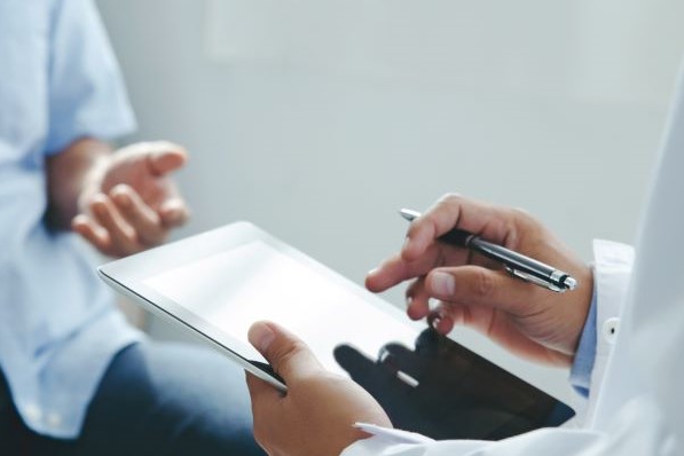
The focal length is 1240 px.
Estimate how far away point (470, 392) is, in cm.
68.1
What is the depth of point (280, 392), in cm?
63.5
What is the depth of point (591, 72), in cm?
97.4
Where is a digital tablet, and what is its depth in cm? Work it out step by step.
Pixel: (331, 329)
Endpoints: (108, 264), (561, 422)
Span in pixels = sqrt((561 - 108)^2 + (422 - 264)^2) = 480 px
Real span: about 27.1 cm
Distance from the camera = focal length * real span / span in pixels = 1240 * 27.1 / 480 = 70.0 cm
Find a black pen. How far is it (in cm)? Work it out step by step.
Pixel: (508, 259)
Endpoints: (400, 211), (576, 287)
Span in pixels = sqrt((576 - 400)^2 + (287 - 211)^2) = 192 px
Real span: about 10.6 cm
Distance from the camera = focal length * real span / span in pixels = 1240 * 10.6 / 192 = 68.5 cm
